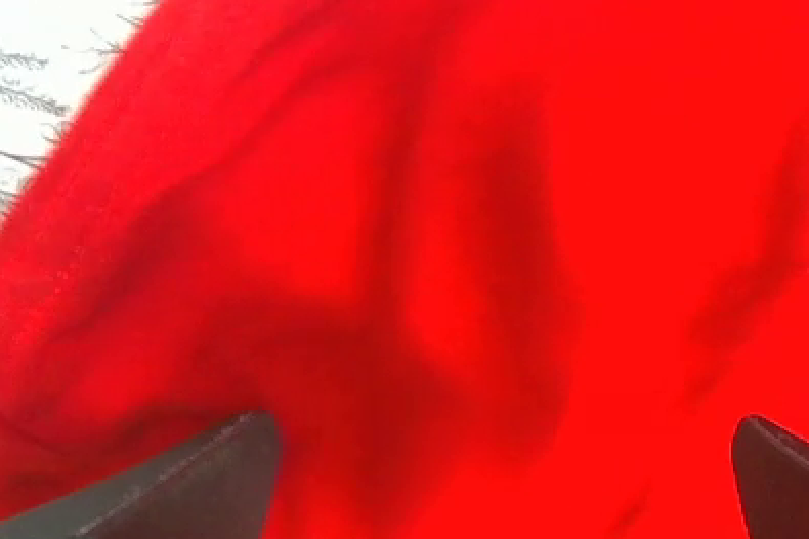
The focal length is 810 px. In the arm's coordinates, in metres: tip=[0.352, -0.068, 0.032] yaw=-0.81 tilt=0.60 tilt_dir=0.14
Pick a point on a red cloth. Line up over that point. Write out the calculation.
Red cloth: pixel (513, 162)
Going straight down, the gripper lands at: (480, 410)
Gap right in the picture ~ 0.007 m
Gap up in the picture ~ 0.048 m
Picture right, in the arm's axes = (cos(yaw), sin(yaw)) = (cos(-0.81), sin(-0.81)) = (0.689, -0.724)
Picture up, in the arm's axes = (-sin(yaw), cos(yaw)) = (0.724, 0.689)
Move = gap right * picture right + gap up * picture up = 0.007 * (0.689, -0.724) + 0.048 * (0.724, 0.689) = (0.040, 0.028) m
Target = tip + move = (0.352, -0.068) + (0.040, 0.028) = (0.392, -0.040) m
Length of the move = sqrt(0.040**2 + 0.028**2) = 0.049 m
Lined up to begin with (within 0.02 m)? 0.049 >= 0.02, so no
